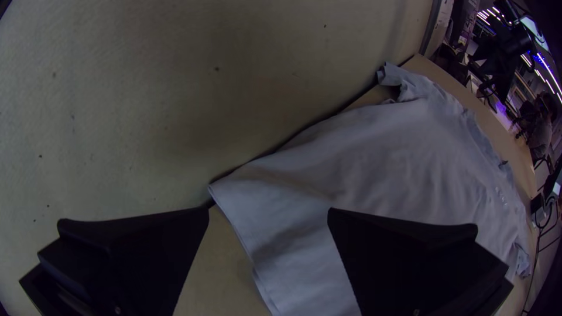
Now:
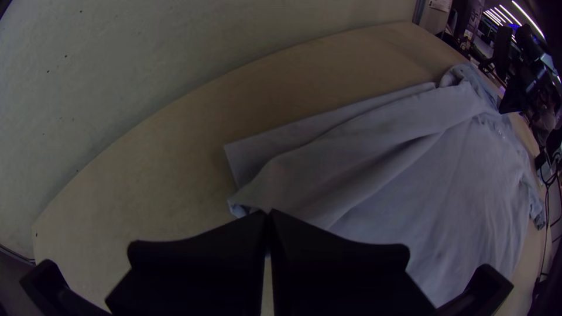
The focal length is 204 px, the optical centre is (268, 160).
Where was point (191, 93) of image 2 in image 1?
hidden
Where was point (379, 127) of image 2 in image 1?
hidden
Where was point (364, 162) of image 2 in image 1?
hidden
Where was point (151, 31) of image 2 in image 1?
[146, 162]
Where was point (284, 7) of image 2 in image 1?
[306, 87]
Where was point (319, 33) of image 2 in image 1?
[338, 100]
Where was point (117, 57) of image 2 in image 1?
[112, 195]
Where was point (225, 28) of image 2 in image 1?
[238, 133]
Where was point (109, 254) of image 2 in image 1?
out of view
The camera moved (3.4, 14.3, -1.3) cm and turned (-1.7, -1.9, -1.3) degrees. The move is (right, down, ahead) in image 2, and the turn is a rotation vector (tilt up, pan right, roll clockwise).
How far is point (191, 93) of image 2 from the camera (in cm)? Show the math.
Match in image 1: hidden, so can't triangulate
Estimated depth ≈ 24.2 cm
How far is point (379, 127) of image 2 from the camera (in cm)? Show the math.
Match in image 1: hidden, so can't triangulate
Estimated depth ≈ 18.4 cm
